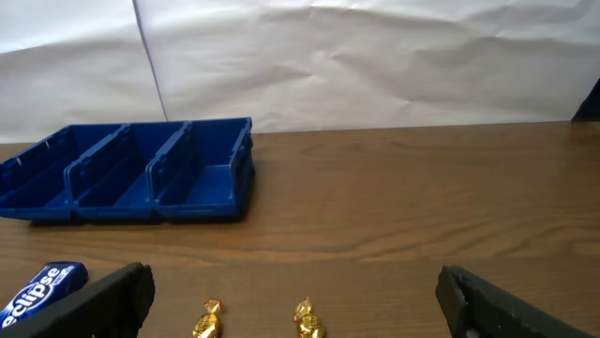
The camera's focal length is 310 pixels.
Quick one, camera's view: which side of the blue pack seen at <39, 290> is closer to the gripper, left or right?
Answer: right
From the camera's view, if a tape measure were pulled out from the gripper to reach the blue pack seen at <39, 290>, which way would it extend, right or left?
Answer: left
